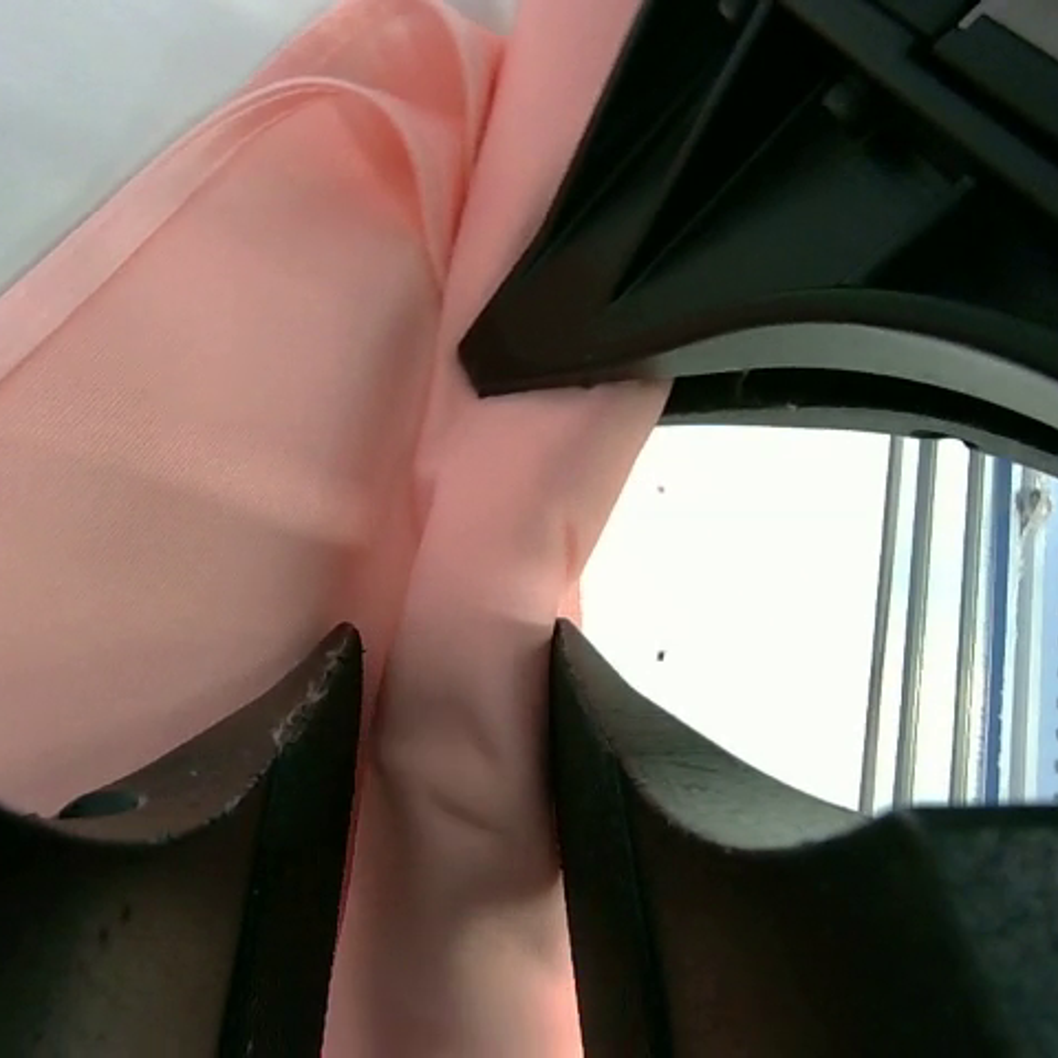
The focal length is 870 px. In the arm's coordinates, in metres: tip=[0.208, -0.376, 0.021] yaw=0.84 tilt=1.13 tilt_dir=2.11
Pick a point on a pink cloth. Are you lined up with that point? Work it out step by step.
Pink cloth: pixel (206, 446)
Going straight down, the gripper lands at: (445, 640)
Offset right in the image ≈ -0.039 m
Offset up in the image ≈ 0.032 m
Image right, in the arm's axes = (cos(yaw), sin(yaw)) = (cos(0.84), sin(0.84)) = (0.667, 0.745)
Image up, in the arm's axes = (-sin(yaw), cos(yaw)) = (-0.745, 0.667)
Move = offset right · image right + offset up · image up = -0.039 · (0.667, 0.745) + 0.032 · (-0.745, 0.667) = (-0.050, -0.008) m
New position = tip + move = (0.208, -0.376) + (-0.050, -0.008) = (0.158, -0.384) m
Distance to move = √((-0.050)² + (-0.008)²) = 0.051 m
Lined up (within 0.02 m)? 0.051 ≥ 0.02, so no
